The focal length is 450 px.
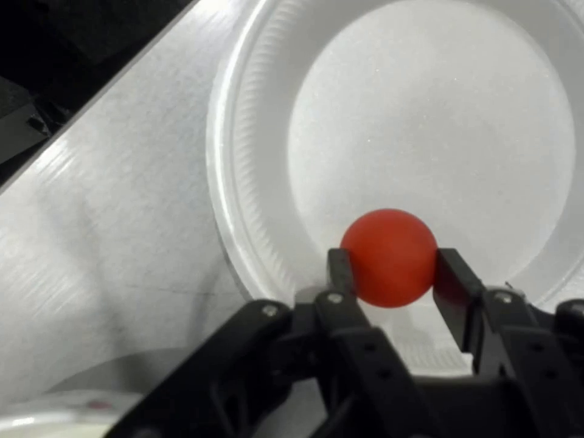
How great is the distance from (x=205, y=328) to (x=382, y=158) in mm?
122

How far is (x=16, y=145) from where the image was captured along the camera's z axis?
33.48 inches

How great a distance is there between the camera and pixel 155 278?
8.48 inches

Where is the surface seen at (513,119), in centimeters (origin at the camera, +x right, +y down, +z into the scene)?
(11.6, -5.2, 22.9)

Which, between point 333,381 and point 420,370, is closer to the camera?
point 333,381

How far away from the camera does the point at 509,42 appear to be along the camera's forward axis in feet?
0.731

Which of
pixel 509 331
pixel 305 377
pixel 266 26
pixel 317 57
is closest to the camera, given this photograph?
pixel 509 331

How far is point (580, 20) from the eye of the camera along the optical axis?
0.208 meters

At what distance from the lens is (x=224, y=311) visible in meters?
0.221

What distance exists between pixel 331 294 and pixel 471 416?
2.02 inches

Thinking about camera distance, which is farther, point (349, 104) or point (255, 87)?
point (349, 104)

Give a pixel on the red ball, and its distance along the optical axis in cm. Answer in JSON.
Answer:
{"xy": [388, 255], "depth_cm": 15.8}

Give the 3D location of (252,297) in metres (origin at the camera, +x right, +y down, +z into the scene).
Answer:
(-0.019, 0.038, 0.220)

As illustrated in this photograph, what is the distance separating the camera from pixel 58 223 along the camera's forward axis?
8.16 inches

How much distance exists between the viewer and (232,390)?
9.5cm

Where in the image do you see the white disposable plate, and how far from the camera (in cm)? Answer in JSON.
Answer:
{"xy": [434, 116], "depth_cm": 22.4}

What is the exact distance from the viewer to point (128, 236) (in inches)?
8.35

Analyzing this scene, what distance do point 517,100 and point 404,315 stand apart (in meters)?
0.126

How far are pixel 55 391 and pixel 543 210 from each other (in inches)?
10.24
